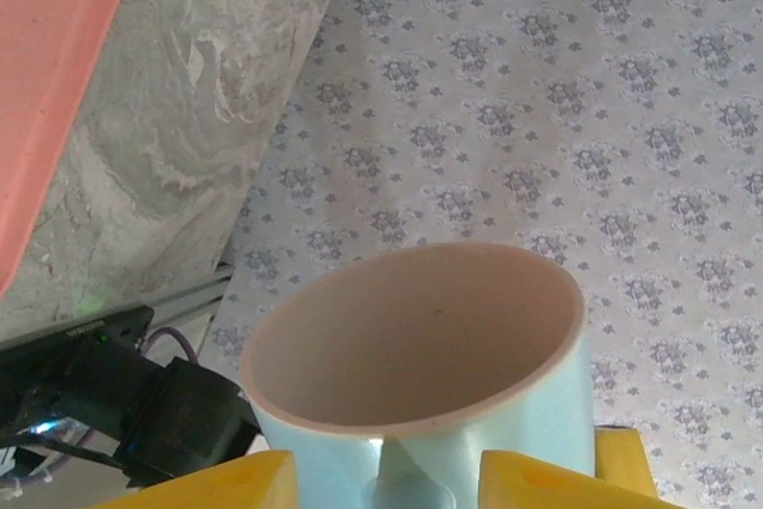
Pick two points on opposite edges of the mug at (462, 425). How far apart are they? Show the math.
Real span ≈ 7.0 cm
Edge pixels: (268, 444), (591, 413)
Apparent span = sqrt((591 - 268)^2 + (444 - 413)^2) = 324 px
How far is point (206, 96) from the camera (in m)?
0.439
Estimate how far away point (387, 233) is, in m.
0.706
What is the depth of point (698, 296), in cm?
67.8
